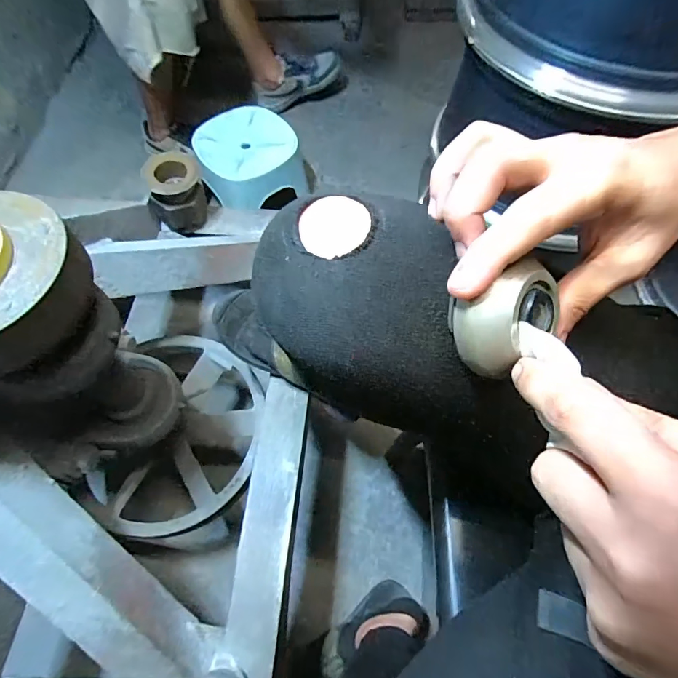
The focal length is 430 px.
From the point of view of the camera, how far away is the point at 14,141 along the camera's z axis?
3.491 feet

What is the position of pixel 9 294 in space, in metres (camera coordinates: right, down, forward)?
(-0.235, -0.031, 0.311)

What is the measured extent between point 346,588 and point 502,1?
36.05 inches

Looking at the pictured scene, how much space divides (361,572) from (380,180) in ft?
2.883

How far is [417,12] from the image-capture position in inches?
52.88

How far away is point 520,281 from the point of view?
0.648 ft

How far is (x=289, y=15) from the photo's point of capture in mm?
1335

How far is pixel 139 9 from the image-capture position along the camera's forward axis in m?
0.752

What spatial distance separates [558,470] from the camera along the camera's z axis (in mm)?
166

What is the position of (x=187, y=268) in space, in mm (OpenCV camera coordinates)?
(-220, -102, 630)

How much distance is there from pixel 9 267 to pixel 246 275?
1.233 feet

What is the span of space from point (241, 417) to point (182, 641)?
30.6cm

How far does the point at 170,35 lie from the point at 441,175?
0.842 m

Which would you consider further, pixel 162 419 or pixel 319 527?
pixel 319 527

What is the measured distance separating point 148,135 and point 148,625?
3.529 feet

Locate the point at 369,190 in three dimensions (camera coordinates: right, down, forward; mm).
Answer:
(75, -365, 1073)

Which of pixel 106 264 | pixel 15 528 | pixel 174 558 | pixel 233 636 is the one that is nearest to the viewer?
pixel 15 528

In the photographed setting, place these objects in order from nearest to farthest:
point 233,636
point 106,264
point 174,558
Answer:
1. point 233,636
2. point 106,264
3. point 174,558

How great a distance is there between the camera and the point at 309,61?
117.0 centimetres

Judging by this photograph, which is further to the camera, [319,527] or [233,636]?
[319,527]

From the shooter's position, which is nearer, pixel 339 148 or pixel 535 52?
pixel 535 52

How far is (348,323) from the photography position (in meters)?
0.208

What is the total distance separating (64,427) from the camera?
0.520m
